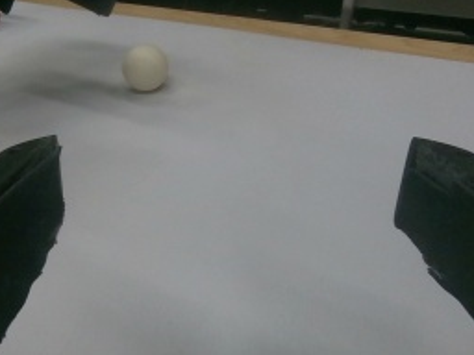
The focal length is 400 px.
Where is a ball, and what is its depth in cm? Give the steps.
Location: (145, 67)
Edges: (145, 45), (145, 91)
Size in the image = 91 - 45 = 46 px
Actual size ≈ 3.8 cm
Distance from the camera = focal length · actual size / size in the image = 400 · 3.8 / 46 = 33.0 cm
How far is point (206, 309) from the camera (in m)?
0.179
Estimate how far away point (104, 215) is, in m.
0.230
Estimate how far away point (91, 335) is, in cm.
17.2
